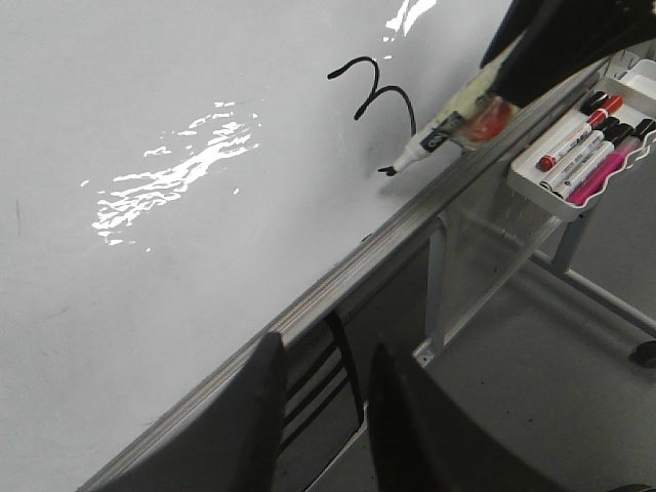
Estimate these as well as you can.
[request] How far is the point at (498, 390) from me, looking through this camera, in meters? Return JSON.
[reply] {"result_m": 1.090}
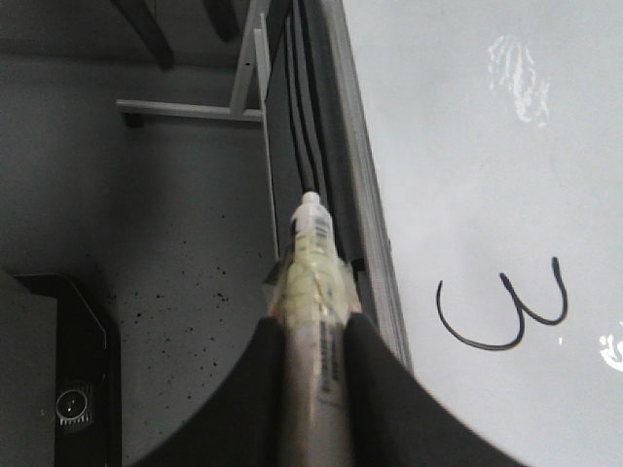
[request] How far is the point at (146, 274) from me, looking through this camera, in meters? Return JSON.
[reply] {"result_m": 1.129}
